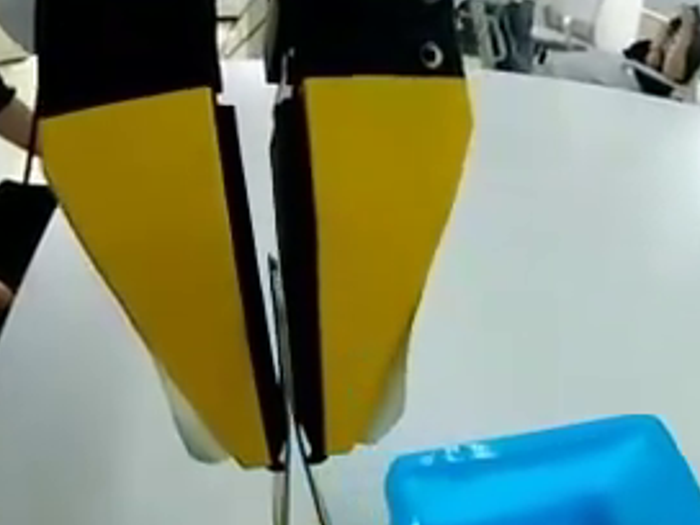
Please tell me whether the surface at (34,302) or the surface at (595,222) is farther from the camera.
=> surface at (595,222)
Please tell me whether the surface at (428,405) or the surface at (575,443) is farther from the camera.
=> surface at (428,405)
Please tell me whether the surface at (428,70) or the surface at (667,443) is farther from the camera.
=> surface at (667,443)
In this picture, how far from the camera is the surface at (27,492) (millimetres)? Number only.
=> 194
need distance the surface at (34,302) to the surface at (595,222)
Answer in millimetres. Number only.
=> 428
